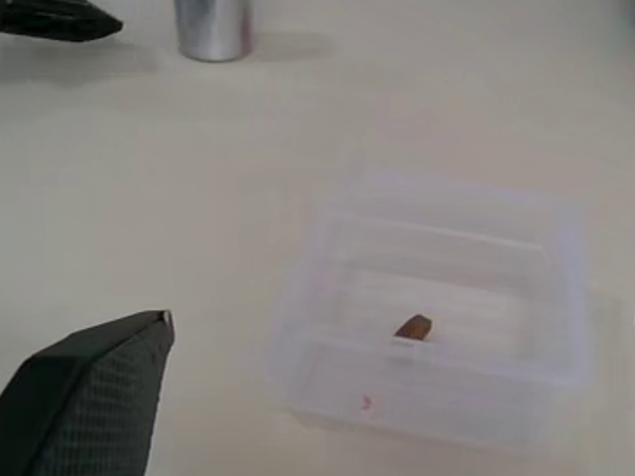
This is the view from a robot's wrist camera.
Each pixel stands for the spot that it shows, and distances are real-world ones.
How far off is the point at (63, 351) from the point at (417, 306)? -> 21.9 cm
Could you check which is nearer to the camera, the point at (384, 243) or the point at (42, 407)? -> the point at (42, 407)
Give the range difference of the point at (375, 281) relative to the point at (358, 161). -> -8.3 cm
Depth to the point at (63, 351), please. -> 7.8 cm
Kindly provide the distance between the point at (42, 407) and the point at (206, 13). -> 41.8 cm
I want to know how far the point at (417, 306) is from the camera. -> 28.5 cm
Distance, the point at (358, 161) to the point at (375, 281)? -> 10.3 cm
